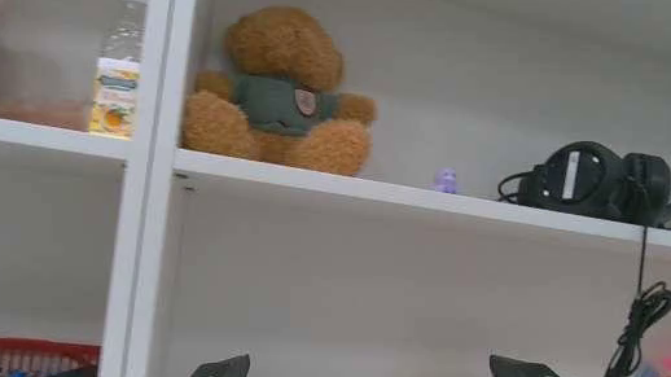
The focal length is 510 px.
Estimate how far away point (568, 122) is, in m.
0.825
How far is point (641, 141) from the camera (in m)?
0.863
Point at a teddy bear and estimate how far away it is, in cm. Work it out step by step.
Position in the image: (276, 112)
Opposite edges: (204, 72), (373, 100)
Span in pixels = √((373 - 204)² + (100 - 72)²) = 171 px
Physical span ≈ 20.5 cm
Distance = focal length × physical span / span in pixels = 510 × 20.5 / 171 = 61.1 cm
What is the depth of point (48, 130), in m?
0.418
